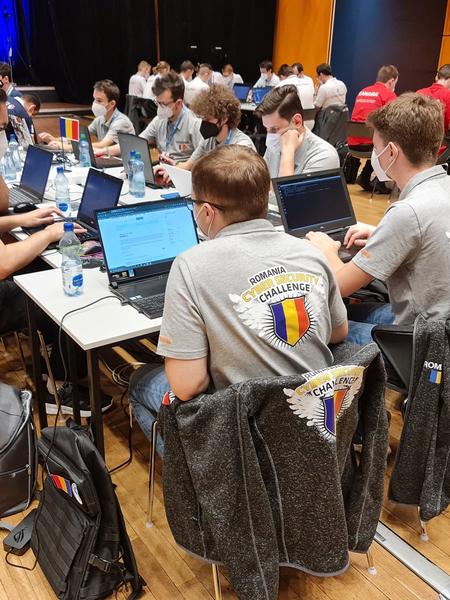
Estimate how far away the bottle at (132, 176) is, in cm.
302.8
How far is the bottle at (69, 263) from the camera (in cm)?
174.8
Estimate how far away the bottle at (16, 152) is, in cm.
368.0
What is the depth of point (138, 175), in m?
3.004
